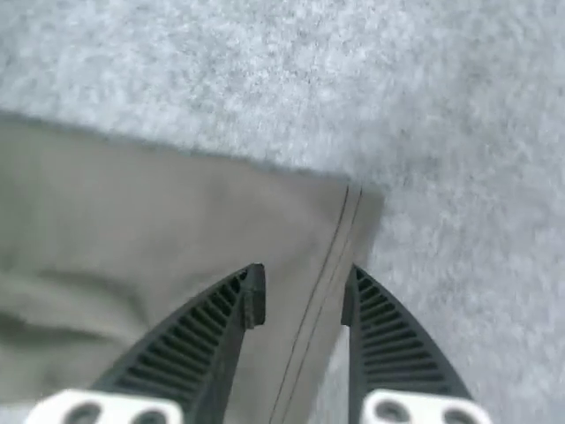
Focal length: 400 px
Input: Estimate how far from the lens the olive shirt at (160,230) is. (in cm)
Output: Around 20.3 cm
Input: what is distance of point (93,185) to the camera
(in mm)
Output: Around 196 mm
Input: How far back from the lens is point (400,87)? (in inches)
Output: Around 7.8 in
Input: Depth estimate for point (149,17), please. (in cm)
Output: Around 18.6 cm
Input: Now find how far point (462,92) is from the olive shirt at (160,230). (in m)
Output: Around 0.167 m
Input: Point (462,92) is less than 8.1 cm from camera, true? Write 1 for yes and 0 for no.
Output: 0
